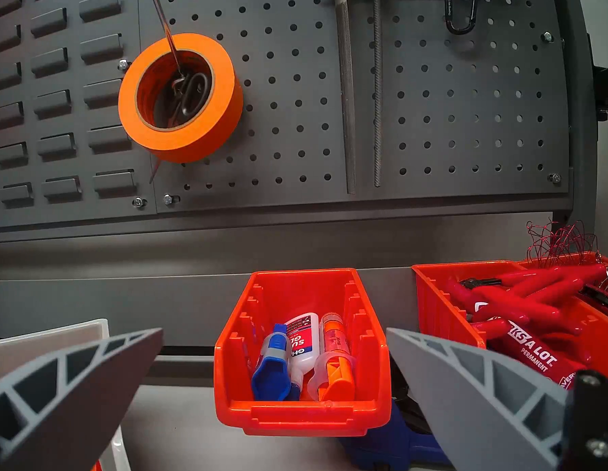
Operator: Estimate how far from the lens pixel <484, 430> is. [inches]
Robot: 2.5 inches.
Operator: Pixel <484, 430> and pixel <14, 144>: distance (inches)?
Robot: 20.0 inches.
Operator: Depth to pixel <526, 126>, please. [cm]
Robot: 33.2 centimeters.
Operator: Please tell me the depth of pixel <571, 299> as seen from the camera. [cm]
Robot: 23.0 centimeters.
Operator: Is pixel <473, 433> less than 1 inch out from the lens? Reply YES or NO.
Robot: NO.
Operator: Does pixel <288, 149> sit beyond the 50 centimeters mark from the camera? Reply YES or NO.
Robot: NO.
